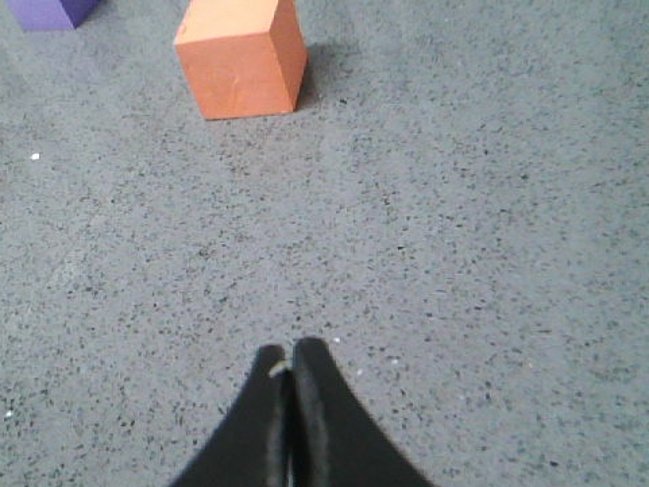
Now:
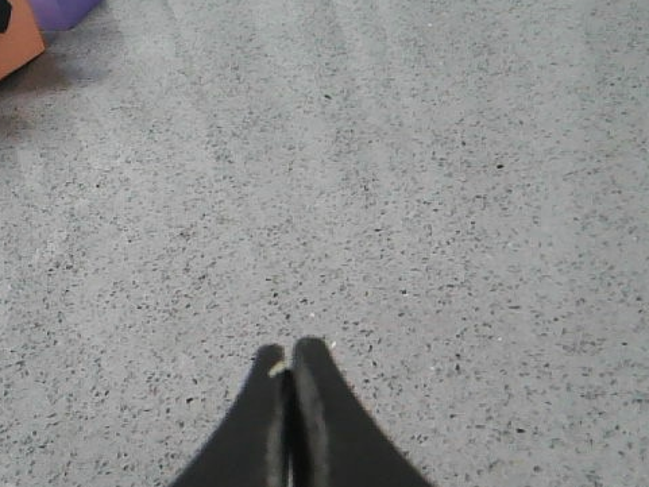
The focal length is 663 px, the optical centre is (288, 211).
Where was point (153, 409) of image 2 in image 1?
[180, 440]
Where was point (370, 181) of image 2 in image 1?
[390, 194]
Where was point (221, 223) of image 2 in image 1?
[240, 240]
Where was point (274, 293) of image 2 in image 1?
[297, 316]
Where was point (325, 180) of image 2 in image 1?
[345, 193]
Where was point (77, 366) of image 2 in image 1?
[101, 395]
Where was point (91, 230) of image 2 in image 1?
[108, 249]
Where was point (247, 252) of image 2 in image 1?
[268, 273]
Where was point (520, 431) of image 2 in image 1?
[553, 464]
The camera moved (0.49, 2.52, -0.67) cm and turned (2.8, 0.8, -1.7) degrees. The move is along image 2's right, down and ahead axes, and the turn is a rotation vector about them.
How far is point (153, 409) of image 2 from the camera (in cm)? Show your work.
In image 1: (180, 440)
Lens distortion: small
Corrected for the turn = (180, 440) rotated by (-2.8, -0.8, 1.7) degrees = (161, 474)
Parallax in y = 474 - 409 = 65 px
Pixels from centre = 474 - 211 = 263 px
Depth = (focal length · move down - pixels from centre · move ahead) / parallax = (663 · 2.52 - 263 · (-0.67)) / 65 = (1670.76 - (-176.21)) / 65 = 1846.97 / 65 = 28.4 cm
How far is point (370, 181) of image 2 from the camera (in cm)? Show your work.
In image 1: (390, 194)
Lens distortion: small
Corrected for the turn = (390, 194) rotated by (-2.8, -0.8, 1.7) degrees = (381, 229)
Parallax in y = 229 - 181 = 48 px
Pixels from centre = 229 - 211 = 18 px
Depth = (focal length · move down - pixels from centre · move ahead) / parallax = (663 · 2.52 - 18 · (-0.67)) / 48 = (1670.76 - (-12.06)) / 48 = 1682.82 / 48 = 35.1 cm
